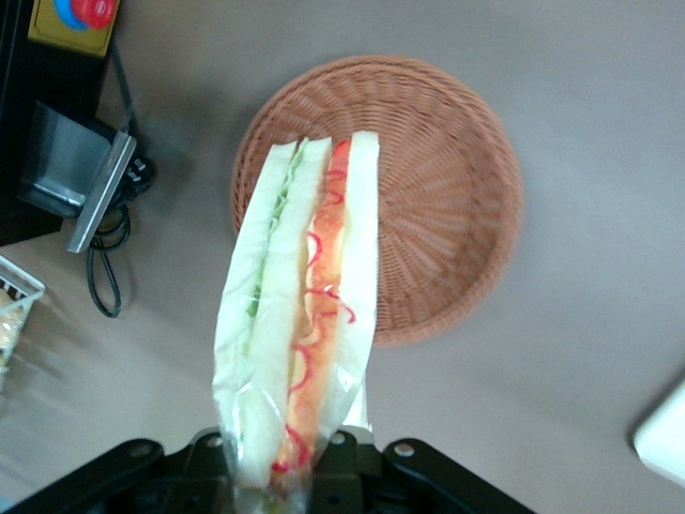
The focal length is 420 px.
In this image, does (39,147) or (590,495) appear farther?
(590,495)

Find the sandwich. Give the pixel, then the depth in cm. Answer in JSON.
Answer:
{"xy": [303, 312], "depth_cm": 12.3}

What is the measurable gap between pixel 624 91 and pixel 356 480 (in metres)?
0.459

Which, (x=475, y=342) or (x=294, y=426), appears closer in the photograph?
(x=294, y=426)

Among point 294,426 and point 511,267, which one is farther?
point 511,267

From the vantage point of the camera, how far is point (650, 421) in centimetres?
48.7

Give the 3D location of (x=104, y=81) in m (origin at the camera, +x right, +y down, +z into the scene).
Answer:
(-0.283, -0.212, 0.484)

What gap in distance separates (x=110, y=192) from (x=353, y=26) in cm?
31.5

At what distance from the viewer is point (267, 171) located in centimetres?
16.2

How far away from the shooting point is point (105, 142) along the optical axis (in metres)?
0.447

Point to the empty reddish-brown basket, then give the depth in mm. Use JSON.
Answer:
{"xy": [440, 203], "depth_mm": 443}

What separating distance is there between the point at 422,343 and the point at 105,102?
0.479m

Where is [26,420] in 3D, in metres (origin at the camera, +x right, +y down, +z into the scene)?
(-0.518, 0.256, 0.671)

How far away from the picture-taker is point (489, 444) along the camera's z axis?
53.6 cm

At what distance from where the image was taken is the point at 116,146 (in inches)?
16.79

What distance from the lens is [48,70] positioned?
1.392 feet

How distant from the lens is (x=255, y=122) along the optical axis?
1.343 feet

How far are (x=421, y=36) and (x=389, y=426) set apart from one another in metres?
0.468

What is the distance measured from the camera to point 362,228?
14.2cm
